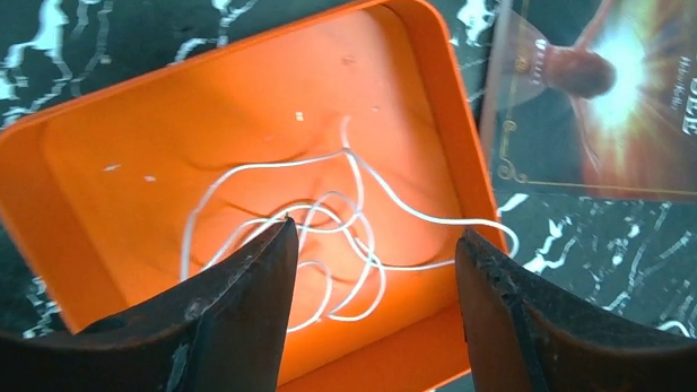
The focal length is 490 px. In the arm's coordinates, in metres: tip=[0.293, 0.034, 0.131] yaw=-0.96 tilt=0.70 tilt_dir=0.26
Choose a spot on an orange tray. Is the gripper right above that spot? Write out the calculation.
Orange tray: at (101, 171)
Going straight down, the gripper lands at: (315, 157)
Offset right in the image: about -0.102 m
Offset up in the image: about -0.002 m
Image right, in the arm's axes = (cos(yaw), sin(yaw)) = (cos(-0.96), sin(-0.96)) = (0.574, -0.819)
Image up, in the arm's axes = (-sin(yaw), cos(yaw)) = (0.819, 0.574)
Move = offset right * image right + offset up * image up = -0.102 * (0.574, -0.819) + (-0.002) * (0.819, 0.574) = (-0.060, 0.082) m
New position = tip + move = (0.293, 0.034) + (-0.060, 0.082) = (0.233, 0.116) m
Length of the move = sqrt((-0.060)^2 + 0.082^2) = 0.102 m
Lined up (within 0.02 m)? 0.102 >= 0.02, so no
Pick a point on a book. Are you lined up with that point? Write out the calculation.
Book: at (643, 41)
Going straight down, the gripper lands at: (315, 157)
Offset right in the image: about 0.189 m
Offset up in the image: about 0.061 m
Image right, in the arm's axes = (cos(yaw), sin(yaw)) = (cos(-0.96), sin(-0.96)) = (0.574, -0.819)
Image up, in the arm's axes = (-sin(yaw), cos(yaw)) = (0.819, 0.574)
Move = offset right * image right + offset up * image up = 0.189 * (0.574, -0.819) + 0.061 * (0.819, 0.574) = (0.158, -0.120) m
New position = tip + move = (0.293, 0.034) + (0.158, -0.120) = (0.451, -0.086) m
Length of the move = sqrt(0.158^2 + (-0.120)^2) = 0.198 m
Lined up (within 0.02 m)? 0.198 >= 0.02, so no
